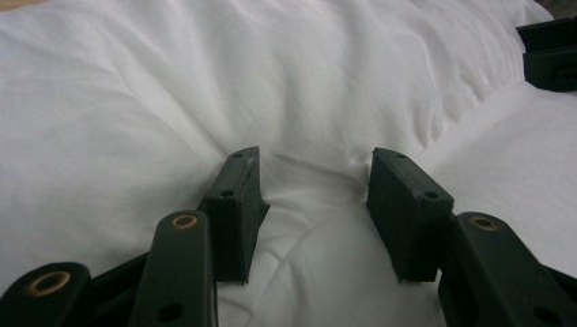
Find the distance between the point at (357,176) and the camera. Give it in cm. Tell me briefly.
The camera depth at the point at (357,176) is 12 cm.
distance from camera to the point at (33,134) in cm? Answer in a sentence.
Judging by eye, the point at (33,134) is 9 cm from the camera.
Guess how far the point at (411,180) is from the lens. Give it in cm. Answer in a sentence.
The distance between the lens and the point at (411,180) is 8 cm.
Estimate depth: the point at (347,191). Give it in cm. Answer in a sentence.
The image puts the point at (347,191) at a depth of 12 cm.
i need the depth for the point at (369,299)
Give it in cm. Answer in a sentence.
Looking through the camera, the point at (369,299) is about 9 cm away.
